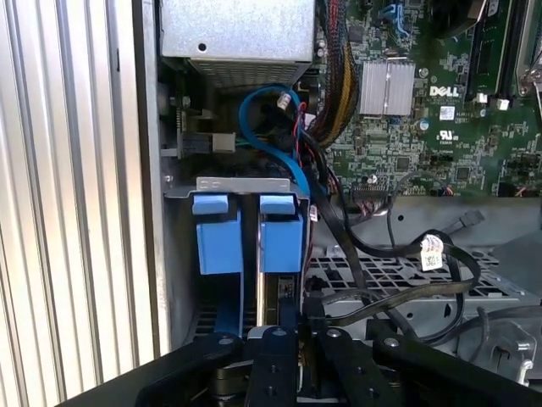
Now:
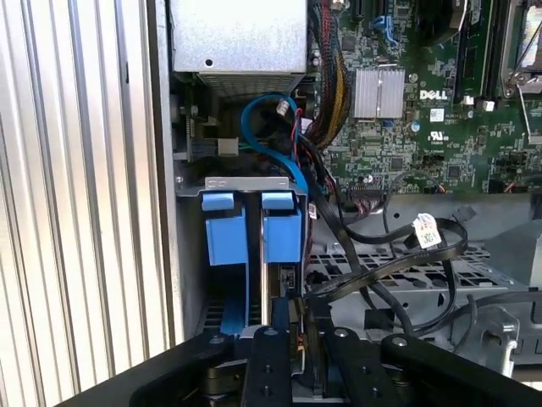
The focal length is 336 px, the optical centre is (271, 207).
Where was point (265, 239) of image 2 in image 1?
[262, 246]
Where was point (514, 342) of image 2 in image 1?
[530, 363]
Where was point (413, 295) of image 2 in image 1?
[418, 305]
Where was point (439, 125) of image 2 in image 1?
[449, 123]
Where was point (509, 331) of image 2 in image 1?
[524, 350]
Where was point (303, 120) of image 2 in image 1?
[307, 116]
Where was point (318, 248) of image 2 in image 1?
[317, 251]
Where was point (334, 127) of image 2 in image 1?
[339, 123]
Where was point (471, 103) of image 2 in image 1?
[484, 101]
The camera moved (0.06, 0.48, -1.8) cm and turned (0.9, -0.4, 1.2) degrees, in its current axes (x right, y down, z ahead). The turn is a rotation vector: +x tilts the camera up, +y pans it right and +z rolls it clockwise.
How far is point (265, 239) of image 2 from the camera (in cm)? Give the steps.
Same point in image 1: (262, 246)
Lens distortion: small
Without the rotation = (262, 246) rotated by (-0.9, 0.4, -1.2) degrees = (265, 252)
Shift in y = 252 − 239 = 13 px
Pixels from centre = 252 − 207 = 45 px
Depth = (focal length × move down − pixels from centre × move ahead) ÷ shift = (336 × 0.48 − 45 × (-1.8)) ÷ 13 = (161.28 − (-81)) ÷ 13 = 242.28 ÷ 13 = 18.6 cm
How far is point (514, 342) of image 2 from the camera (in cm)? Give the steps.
Same point in image 1: (530, 363)
Lens distortion: small
Without the rotation = (530, 363) rotated by (-0.9, 0.4, -1.2) degrees = (539, 365)
Shift in x = 539 − 514 = 25 px
Pixels from centre = 539 − 271 = 268 px
Depth = (focal length × move right − pixels from centre × move ahead) ÷ shift = (336 × 0.06 − 268 × (-1.8)) ÷ 25 = (20.16 − (-482.4)) ÷ 25 = 502.56 ÷ 25 = 20.1 cm
